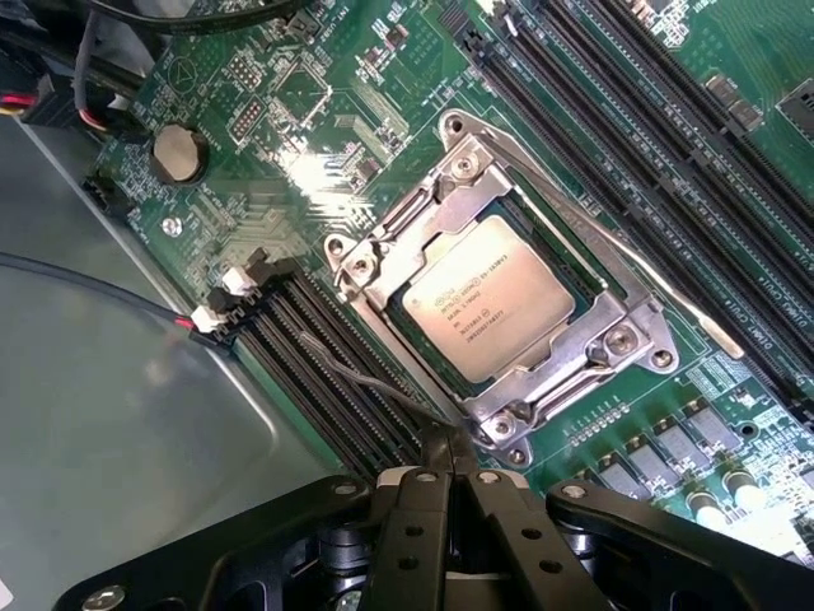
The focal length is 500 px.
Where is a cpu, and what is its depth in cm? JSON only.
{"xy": [487, 316], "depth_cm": 15.5}
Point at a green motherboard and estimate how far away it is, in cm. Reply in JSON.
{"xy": [318, 140], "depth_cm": 16.9}
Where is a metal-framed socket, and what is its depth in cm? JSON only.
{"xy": [617, 341], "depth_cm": 14.7}
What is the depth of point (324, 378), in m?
0.184
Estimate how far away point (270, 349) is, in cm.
18.7
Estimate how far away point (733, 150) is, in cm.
13.1
